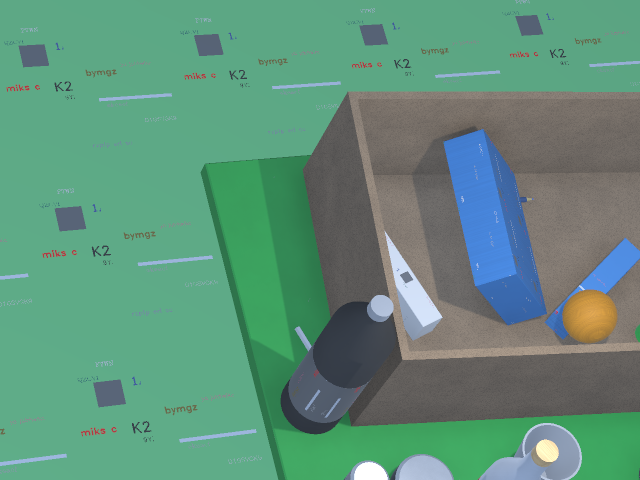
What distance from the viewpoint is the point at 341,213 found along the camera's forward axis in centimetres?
303.4

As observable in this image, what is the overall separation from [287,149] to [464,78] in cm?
42.7

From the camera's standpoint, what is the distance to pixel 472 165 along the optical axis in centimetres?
308.0

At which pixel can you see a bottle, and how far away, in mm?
(339, 365), 2817 mm

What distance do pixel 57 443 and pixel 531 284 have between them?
3.417 ft

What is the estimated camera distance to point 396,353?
284.9cm

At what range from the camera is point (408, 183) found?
126.92 inches

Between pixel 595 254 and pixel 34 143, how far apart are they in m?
1.214

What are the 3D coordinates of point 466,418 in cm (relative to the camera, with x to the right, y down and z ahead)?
(20.3, 24.7, 306.4)

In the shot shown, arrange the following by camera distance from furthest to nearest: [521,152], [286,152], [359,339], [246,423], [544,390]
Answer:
[286,152] → [246,423] → [521,152] → [544,390] → [359,339]

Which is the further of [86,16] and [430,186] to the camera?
[86,16]

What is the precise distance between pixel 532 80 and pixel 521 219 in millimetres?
1283

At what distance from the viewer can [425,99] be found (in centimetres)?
303.3

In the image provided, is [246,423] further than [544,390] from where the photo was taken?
Yes

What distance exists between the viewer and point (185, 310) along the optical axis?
3953 mm

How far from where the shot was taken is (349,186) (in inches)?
118.19

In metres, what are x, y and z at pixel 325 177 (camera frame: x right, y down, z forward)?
(0.008, -0.087, 3.093)

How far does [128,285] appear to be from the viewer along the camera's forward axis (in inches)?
155.25
